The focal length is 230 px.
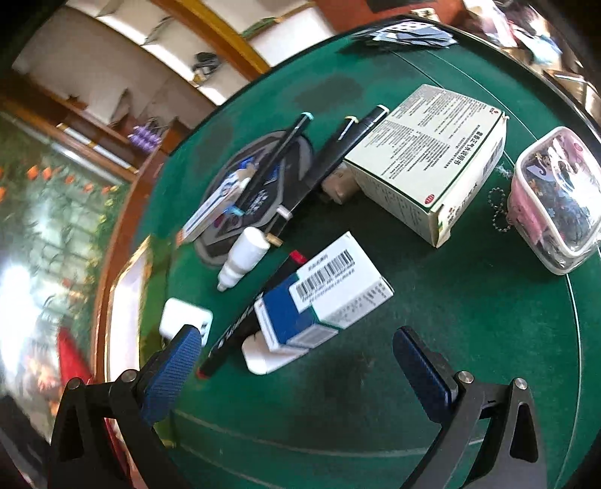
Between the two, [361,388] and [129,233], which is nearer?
[361,388]

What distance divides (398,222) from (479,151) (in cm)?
7.6

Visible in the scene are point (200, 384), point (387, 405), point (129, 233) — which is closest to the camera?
point (387, 405)

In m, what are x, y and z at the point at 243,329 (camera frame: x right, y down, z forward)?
(-0.042, 0.055, 0.174)

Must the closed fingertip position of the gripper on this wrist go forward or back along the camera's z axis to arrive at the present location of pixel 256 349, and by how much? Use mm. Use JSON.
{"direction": "forward", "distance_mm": 33}

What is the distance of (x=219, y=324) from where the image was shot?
0.212 m

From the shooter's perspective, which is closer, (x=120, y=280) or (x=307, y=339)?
(x=307, y=339)

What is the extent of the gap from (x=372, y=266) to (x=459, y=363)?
78 mm

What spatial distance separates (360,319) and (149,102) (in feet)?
6.390

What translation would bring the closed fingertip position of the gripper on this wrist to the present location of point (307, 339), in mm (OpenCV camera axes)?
(5, 12, 5)

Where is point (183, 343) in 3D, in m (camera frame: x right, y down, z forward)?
(-0.048, 0.036, 0.085)

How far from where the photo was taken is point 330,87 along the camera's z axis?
26.0cm

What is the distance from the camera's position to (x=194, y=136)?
537mm

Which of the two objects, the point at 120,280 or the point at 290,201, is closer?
the point at 290,201

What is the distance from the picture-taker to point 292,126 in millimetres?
237

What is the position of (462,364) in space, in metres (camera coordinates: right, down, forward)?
(0.093, 0.059, 0.095)

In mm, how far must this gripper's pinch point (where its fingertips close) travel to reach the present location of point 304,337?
10

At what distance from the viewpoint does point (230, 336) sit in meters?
0.177

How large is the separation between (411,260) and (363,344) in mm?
61

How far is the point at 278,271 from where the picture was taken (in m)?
0.174

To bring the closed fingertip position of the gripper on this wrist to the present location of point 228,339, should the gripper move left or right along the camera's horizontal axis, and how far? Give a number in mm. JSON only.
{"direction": "left", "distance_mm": 58}

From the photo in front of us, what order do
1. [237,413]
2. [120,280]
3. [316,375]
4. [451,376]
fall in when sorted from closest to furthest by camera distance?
[451,376]
[316,375]
[237,413]
[120,280]

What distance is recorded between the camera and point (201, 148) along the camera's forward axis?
0.446 meters

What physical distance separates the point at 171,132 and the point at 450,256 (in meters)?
1.761

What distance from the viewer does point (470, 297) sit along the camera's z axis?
4.13 inches

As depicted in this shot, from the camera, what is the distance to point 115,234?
96.1 centimetres

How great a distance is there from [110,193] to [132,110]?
77.9 centimetres
